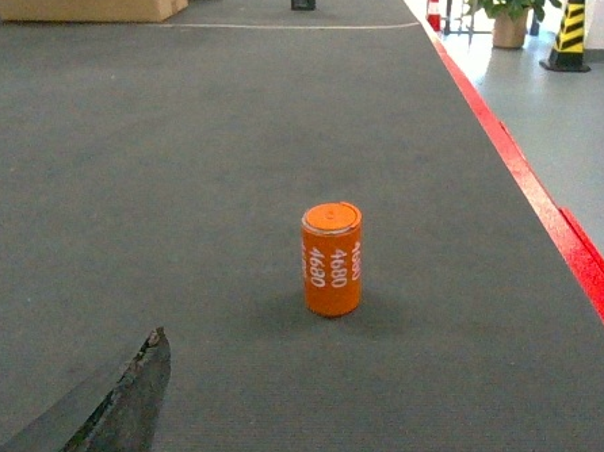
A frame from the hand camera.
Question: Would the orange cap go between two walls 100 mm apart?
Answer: Yep.

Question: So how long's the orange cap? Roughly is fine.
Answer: 88 mm.

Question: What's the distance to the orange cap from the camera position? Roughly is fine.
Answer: 394 mm.

